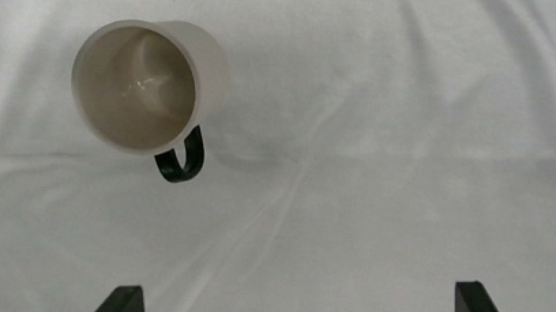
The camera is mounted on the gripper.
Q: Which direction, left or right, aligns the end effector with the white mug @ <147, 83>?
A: left
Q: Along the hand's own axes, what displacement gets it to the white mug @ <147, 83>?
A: left 5.7 inches / up 1.6 inches / forward 11.1 inches
